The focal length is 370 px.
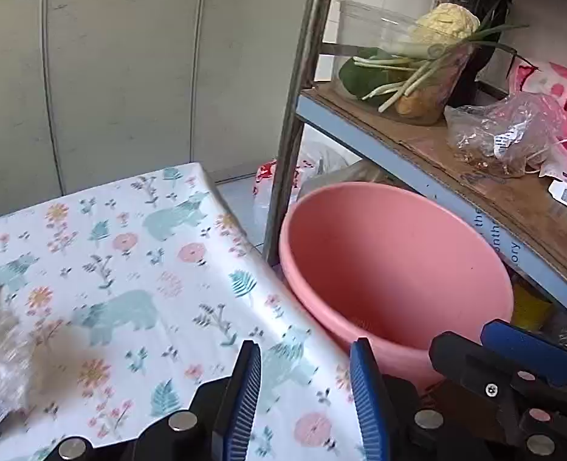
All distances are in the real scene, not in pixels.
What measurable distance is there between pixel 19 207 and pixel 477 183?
3.346ft

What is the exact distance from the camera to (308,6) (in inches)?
20.22

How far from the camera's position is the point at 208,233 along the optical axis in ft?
1.027

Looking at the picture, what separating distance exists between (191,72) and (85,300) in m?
0.836

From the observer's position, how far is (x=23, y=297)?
23.4 centimetres

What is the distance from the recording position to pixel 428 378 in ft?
0.871

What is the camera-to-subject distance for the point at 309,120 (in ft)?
1.940

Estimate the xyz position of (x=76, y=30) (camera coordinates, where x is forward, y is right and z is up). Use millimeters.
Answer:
(673, -476, 461)

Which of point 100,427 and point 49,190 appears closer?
point 100,427

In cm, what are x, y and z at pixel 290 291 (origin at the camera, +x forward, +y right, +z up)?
(27.9, 0.5, -4.5)

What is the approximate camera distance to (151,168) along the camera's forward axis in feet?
3.391

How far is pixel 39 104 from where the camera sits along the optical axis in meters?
0.718

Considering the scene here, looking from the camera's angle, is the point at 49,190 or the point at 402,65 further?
the point at 49,190

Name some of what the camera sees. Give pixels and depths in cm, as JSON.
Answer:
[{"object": "shelf rack", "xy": [522, 208], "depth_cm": 37.2}, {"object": "floral-clothed bench", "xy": [141, 258], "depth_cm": 28.7}]

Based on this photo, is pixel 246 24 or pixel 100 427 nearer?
pixel 100 427

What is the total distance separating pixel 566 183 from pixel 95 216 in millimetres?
561

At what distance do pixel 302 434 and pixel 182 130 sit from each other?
3.183 ft

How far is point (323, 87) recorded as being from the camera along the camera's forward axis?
0.576m
